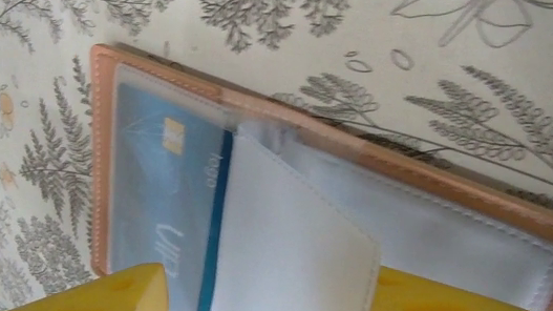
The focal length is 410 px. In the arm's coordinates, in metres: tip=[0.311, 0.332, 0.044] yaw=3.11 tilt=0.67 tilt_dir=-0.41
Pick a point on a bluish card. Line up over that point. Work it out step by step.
Bluish card: pixel (173, 153)
Where the gripper would land: (276, 262)
Offset right in the picture ≈ -0.047 m
Offset up in the picture ≈ 0.019 m
Picture right, in the arm's axes = (cos(yaw), sin(yaw)) = (cos(3.11), sin(3.11)) = (-1.000, 0.032)
Picture up, in the arm's axes = (-sin(yaw), cos(yaw)) = (-0.032, -1.000)
Move = offset right * picture right + offset up * picture up = -0.047 * (-1.000, 0.032) + 0.019 * (-0.032, -1.000) = (0.046, -0.021) m
Target = tip + move = (0.311, 0.332) + (0.046, -0.021) = (0.357, 0.311) m
Length of the move = sqrt(0.046^2 + (-0.021)^2) = 0.051 m
Lined up already (within 0.02 m)? 0.051 >= 0.02, so no
